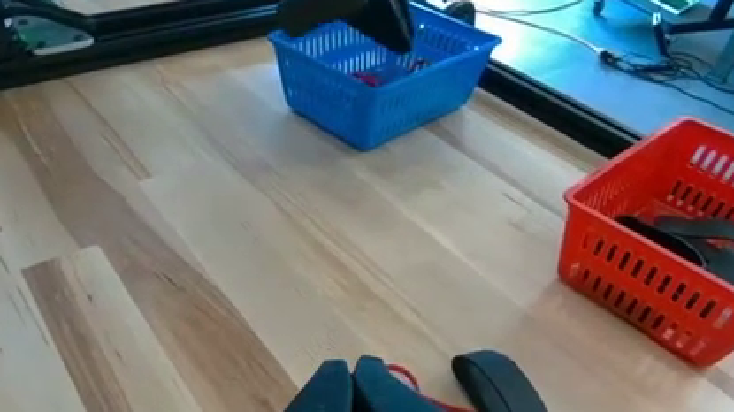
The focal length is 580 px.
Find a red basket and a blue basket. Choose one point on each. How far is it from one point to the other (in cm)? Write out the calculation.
Red basket: pixel (692, 172), depth ≈ 37.2 cm
Blue basket: pixel (367, 114), depth ≈ 39.3 cm
Difference in the image plane ≈ 21.5 cm
Depth difference = 39.3 - 37.2 = 2.1 cm
Straight-line distance = sqrt(difference in the image plane^2 + depth difference^2) = sqrt(21.5^2 + 2.1^2) = 21.6 cm
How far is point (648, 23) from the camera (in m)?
3.022
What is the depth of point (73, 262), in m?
0.322
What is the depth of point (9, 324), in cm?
28.8
